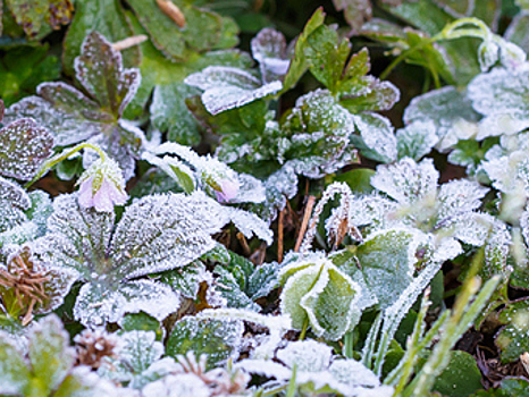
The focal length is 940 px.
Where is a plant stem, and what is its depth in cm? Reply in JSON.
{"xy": [60, 159], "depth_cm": 32.9}
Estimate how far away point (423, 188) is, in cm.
34.8
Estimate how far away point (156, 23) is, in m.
0.418
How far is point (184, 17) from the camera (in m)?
0.422
